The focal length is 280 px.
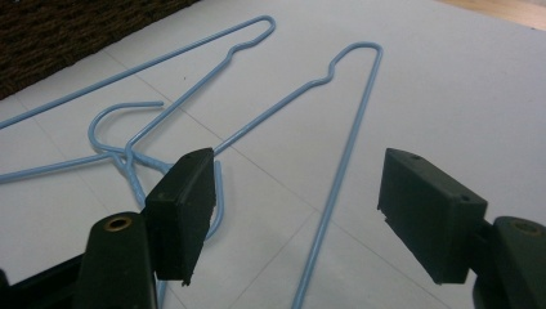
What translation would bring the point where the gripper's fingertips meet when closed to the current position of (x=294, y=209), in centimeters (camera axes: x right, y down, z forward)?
(0.5, 2.9, 7.1)

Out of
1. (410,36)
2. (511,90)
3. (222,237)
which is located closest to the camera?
(222,237)

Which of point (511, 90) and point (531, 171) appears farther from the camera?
point (511, 90)

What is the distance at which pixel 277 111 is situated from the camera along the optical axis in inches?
9.27

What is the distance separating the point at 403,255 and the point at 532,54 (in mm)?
243

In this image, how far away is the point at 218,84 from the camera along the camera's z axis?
0.852 ft

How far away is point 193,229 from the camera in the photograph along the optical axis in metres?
0.077

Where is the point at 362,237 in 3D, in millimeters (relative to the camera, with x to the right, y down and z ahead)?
(54, 51, 169)

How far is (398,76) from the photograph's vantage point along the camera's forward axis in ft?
0.829

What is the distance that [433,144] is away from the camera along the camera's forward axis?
207 mm

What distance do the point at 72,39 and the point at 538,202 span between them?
40.7 cm

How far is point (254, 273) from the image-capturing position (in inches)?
6.32

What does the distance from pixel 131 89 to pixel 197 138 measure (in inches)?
3.76

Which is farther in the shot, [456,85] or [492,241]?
[456,85]

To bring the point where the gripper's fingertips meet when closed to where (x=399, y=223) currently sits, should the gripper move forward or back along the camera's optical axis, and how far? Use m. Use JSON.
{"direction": "back", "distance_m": 0.023}

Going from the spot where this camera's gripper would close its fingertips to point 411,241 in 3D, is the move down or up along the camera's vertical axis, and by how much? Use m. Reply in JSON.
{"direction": "down", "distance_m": 0.020}

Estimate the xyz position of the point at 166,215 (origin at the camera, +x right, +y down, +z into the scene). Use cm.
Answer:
(-2.6, 1.5, 6.9)

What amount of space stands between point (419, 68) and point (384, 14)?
96mm

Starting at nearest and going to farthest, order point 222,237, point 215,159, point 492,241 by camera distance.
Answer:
1. point 492,241
2. point 222,237
3. point 215,159

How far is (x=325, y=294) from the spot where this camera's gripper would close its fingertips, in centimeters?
8.3

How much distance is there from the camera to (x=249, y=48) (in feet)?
0.951

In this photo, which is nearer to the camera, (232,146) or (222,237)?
(222,237)

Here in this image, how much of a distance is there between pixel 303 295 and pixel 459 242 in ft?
0.344

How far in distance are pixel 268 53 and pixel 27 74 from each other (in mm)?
231

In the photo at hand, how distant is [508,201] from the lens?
0.580ft

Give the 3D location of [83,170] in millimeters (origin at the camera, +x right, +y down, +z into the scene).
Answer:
(-143, 13, 210)

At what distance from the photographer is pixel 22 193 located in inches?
7.91
